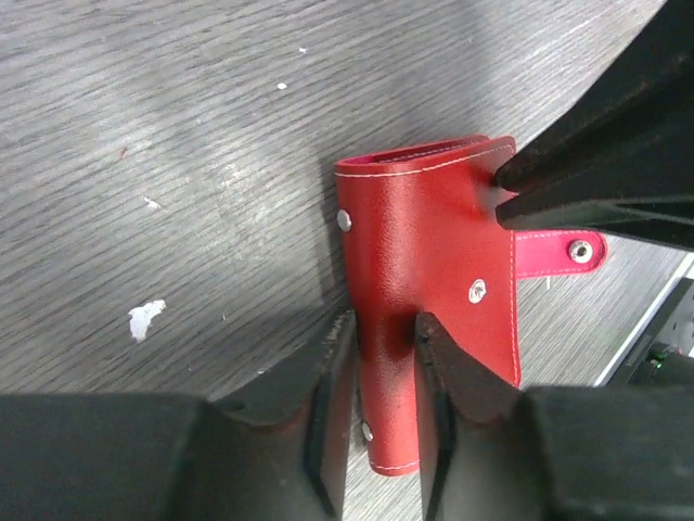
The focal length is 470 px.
Operator: Looking at this photo, what's the depth of pixel (579, 361)?
A) 2.6 cm
B) 5.7 cm
C) 12.2 cm
D) 26.5 cm
Robot: D
Operator: Relative to the camera, is pixel (187, 183) farther off than pixel (519, 80)?
A) Yes
B) No
Robot: B
Operator: What's the distance to pixel (497, 103) from the camera position?
A) 6.7 cm
B) 17.7 cm
C) 28.9 cm
D) 10.9 cm
Robot: B
Operator: How far away from the viewer does pixel (47, 203) sit?
A) 20.7 cm
B) 10.0 cm
Robot: B
Operator: How much distance separates the camera from pixel (497, 305)?
A) 4.0 cm
B) 8.3 cm
C) 17.2 cm
D) 1.9 cm
Robot: C
Operator: Range to pixel (174, 156)?
A) 7.5 cm
B) 3.3 cm
C) 11.2 cm
D) 5.0 cm
Robot: C
